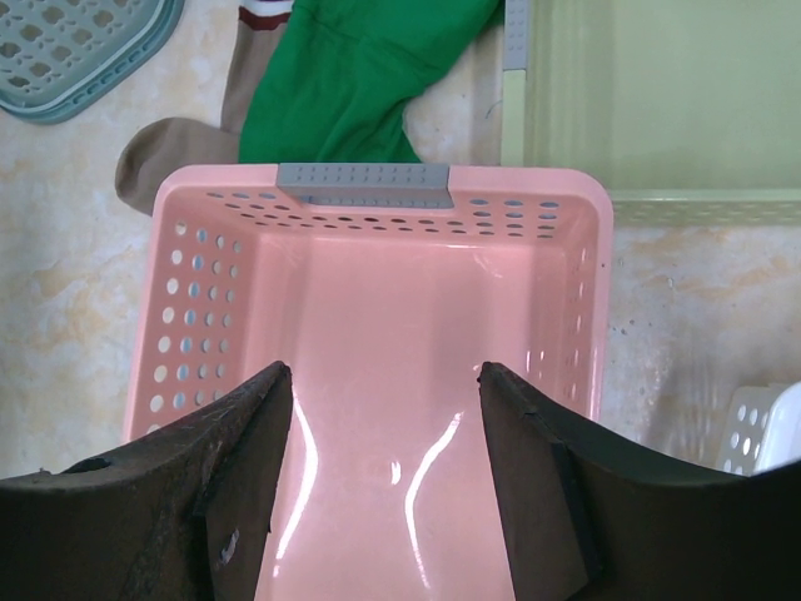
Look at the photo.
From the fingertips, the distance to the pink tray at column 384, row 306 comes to 6in.
